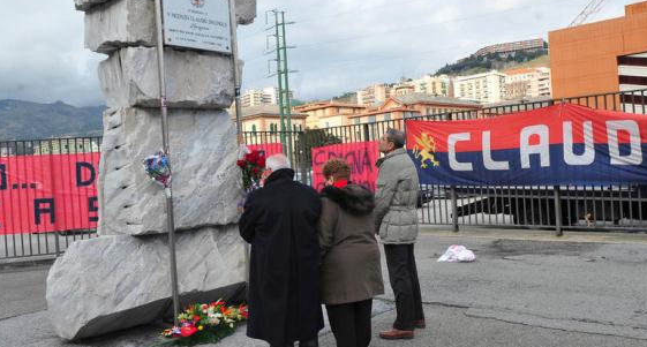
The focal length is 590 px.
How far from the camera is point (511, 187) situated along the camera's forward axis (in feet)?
37.1

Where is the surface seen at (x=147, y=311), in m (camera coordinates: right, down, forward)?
(-1.74, 1.37, 5.75)

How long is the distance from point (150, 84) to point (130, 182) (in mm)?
970

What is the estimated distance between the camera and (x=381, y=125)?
47.5ft

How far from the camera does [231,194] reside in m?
6.41

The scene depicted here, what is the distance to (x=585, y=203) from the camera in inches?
413

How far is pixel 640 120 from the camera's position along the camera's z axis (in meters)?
9.51

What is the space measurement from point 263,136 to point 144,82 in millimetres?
7894

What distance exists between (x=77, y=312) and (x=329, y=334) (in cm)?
232

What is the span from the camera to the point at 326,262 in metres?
4.53

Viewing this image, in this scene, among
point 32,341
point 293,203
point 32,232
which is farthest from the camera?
point 32,232

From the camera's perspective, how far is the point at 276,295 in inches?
167

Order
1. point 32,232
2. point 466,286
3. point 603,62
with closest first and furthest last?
point 466,286 < point 32,232 < point 603,62

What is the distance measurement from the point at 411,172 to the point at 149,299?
2.79 metres

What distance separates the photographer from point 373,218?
4808mm

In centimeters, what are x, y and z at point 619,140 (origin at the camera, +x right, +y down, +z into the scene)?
(477, -54, 974)

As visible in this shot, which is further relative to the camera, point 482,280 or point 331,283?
point 482,280

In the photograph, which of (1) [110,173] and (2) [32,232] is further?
(2) [32,232]

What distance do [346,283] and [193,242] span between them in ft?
7.41

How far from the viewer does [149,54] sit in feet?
18.6

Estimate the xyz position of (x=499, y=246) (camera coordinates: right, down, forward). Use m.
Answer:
(3.01, 1.24, 10.22)

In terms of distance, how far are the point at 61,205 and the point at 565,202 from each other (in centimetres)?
961

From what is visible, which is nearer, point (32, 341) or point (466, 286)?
point (32, 341)
